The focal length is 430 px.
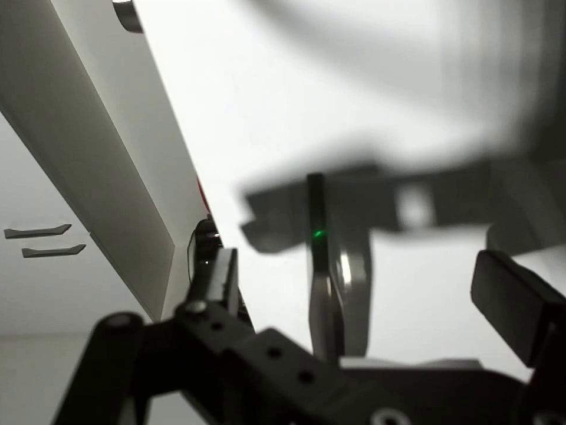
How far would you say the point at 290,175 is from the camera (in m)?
0.15

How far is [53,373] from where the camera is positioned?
1388mm

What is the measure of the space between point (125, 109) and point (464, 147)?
3.495 feet

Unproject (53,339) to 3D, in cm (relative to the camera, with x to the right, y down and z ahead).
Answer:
(-78.5, 43.5, 145.7)

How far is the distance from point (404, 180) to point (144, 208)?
1235mm

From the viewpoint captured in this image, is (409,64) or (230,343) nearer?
(230,343)

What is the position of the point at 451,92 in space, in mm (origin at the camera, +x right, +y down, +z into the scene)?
(50, -35, 130)

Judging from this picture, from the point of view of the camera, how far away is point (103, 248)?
3.566 ft

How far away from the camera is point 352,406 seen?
7.4 centimetres

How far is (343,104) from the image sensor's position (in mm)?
133

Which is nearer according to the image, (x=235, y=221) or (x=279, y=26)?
(x=279, y=26)

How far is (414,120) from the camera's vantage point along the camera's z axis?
136 millimetres

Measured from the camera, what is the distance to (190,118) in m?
0.14

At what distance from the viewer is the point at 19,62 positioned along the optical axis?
0.80 m

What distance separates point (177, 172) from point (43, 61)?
1.538ft

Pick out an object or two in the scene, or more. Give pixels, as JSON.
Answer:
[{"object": "dark handle", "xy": [327, 301]}]

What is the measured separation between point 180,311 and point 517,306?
0.10 meters

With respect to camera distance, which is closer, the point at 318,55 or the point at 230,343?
the point at 230,343
